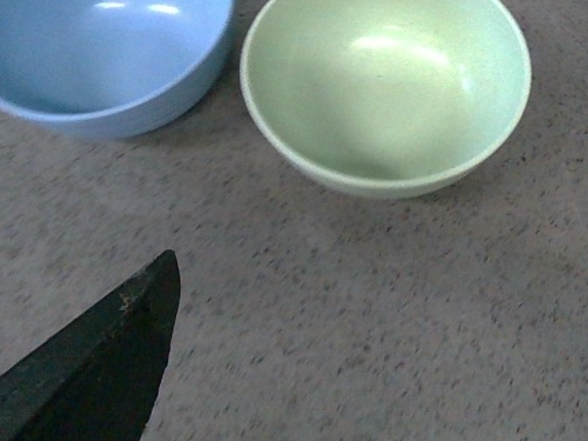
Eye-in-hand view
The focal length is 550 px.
After spinning the image half a turn, is the blue bowl located at [97, 36] on the left-hand side?
A. yes
B. no
B
Pushing the blue bowl located at [97, 36] leftward: does that bring it nearer the image centre?
A. no
B. yes
A
